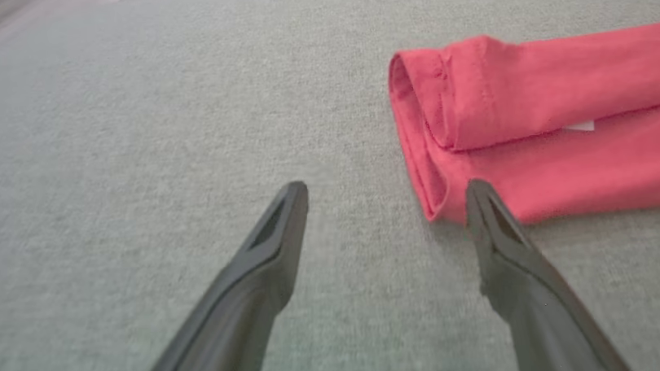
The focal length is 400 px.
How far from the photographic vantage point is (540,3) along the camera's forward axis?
0.24 metres

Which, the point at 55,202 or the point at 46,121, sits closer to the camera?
the point at 55,202

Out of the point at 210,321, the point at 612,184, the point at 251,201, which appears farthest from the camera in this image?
the point at 251,201

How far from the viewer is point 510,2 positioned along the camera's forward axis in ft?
0.83

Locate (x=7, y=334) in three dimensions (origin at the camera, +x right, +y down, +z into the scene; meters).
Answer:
(-0.109, 0.051, 0.149)

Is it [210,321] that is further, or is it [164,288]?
[164,288]

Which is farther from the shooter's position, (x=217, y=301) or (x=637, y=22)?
(x=637, y=22)

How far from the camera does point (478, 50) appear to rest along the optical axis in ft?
0.49

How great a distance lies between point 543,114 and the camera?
0.15 m

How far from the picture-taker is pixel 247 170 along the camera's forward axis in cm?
18.0

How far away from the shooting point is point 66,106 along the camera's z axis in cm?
24.4

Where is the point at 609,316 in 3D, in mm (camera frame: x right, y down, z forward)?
(87, 42, 116)

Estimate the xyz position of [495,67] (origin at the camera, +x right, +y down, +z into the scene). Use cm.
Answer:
(6.5, -4.7, 14.9)

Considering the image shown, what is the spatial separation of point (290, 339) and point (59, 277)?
0.09 m

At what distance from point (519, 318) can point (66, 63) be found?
1.076ft

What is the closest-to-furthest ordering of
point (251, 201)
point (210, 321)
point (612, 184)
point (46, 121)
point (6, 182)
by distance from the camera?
1. point (210, 321)
2. point (612, 184)
3. point (251, 201)
4. point (6, 182)
5. point (46, 121)

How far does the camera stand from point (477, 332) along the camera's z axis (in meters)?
0.12

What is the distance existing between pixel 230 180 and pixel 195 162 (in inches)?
0.91

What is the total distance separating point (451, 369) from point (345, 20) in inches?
8.94

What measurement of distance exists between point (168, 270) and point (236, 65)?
0.444 feet

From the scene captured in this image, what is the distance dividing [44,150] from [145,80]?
0.07m

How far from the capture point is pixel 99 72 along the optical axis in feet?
0.88

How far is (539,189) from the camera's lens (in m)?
0.14
